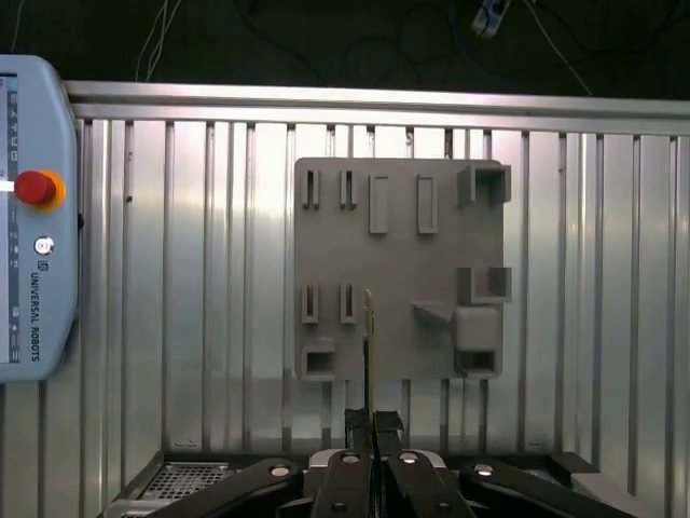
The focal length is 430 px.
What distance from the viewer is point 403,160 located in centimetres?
42.2

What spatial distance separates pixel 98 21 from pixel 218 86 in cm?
116.3

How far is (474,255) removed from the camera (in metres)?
0.424

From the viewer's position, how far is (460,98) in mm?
432

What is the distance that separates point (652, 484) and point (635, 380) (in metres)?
0.108

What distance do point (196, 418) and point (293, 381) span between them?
102 millimetres

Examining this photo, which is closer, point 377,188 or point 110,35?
point 377,188

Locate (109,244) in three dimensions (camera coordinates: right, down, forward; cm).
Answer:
(-23.0, -2.1, 41.8)

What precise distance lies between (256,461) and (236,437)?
32 millimetres

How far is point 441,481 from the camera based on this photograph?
0.101 meters

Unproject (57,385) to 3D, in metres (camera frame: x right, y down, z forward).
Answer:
(-0.280, 0.118, 0.414)

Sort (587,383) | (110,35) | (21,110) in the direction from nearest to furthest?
(21,110), (587,383), (110,35)

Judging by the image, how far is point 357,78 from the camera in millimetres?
1271

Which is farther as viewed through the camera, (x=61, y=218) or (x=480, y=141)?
(x=480, y=141)

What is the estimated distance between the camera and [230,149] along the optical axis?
0.426 metres

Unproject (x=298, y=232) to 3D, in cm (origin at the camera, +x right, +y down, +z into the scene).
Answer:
(-4.4, -3.2, 41.9)

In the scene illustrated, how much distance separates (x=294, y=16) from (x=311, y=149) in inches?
41.46

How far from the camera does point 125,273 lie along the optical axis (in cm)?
41.9

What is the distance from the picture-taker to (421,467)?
109mm

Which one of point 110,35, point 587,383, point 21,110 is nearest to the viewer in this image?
point 21,110

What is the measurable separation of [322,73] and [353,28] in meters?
0.166

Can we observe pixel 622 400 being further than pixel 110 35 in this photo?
No

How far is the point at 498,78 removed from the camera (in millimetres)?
1287
